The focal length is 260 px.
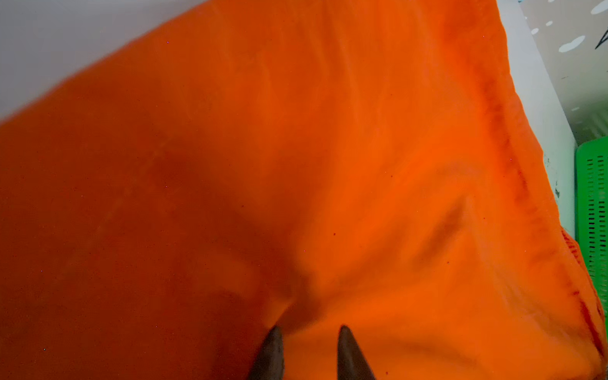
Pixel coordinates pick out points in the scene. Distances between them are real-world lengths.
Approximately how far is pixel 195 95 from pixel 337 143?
0.180ft

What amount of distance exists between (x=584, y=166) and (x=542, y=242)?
36.7 cm

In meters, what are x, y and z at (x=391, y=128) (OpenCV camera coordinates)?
(0.043, -0.028, 0.126)

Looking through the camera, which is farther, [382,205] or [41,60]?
[382,205]

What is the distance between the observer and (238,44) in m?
0.09

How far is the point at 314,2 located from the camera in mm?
103

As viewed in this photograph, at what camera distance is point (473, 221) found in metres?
0.16

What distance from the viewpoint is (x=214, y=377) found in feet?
0.28

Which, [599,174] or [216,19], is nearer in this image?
[216,19]

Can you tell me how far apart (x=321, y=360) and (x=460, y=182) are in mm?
122

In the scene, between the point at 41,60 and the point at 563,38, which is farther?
the point at 563,38

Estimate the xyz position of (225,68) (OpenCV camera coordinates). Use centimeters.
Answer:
(-2.5, -3.7, 8.4)

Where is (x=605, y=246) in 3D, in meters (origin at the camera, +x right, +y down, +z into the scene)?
(0.487, 0.085, 0.409)

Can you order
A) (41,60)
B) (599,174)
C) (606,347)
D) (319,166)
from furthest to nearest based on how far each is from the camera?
(599,174) → (606,347) → (319,166) → (41,60)

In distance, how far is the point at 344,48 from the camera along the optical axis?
4.32 inches

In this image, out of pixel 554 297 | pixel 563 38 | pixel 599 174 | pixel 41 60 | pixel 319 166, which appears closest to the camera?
pixel 41 60

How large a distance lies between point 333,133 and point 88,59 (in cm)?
7.8

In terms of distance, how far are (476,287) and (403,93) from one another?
11.8 centimetres

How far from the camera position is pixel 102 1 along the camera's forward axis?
0.228 feet

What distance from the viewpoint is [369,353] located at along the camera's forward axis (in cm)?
12.3

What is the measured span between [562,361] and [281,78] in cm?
33.2

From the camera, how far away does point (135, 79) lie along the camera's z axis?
0.07m

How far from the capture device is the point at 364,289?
0.12m
